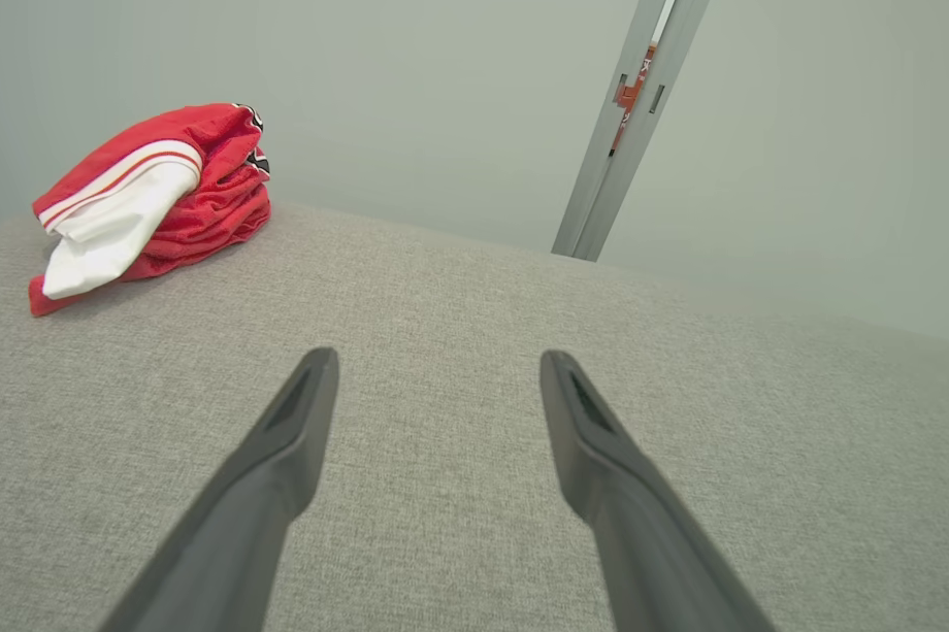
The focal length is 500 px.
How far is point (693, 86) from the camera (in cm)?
63.9
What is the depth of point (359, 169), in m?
0.727
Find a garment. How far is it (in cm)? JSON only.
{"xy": [160, 201], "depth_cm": 28.7}
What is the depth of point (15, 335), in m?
0.250
